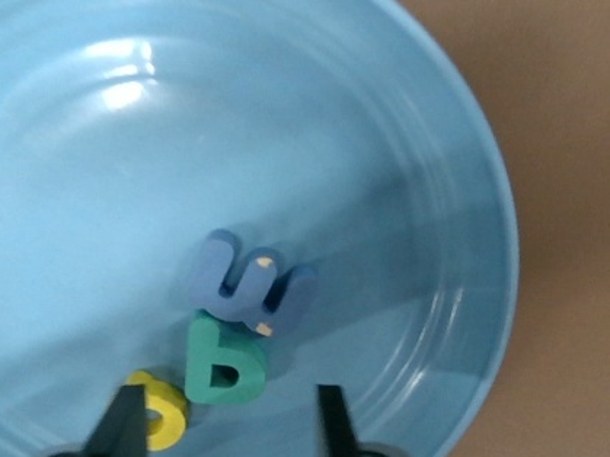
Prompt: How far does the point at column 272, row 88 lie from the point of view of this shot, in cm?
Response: 15.5

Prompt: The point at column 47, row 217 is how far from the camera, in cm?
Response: 16.4

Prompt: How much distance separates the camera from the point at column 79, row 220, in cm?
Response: 16.5

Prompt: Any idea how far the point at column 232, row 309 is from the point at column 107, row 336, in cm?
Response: 4.4

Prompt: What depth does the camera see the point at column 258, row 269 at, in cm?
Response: 16.8

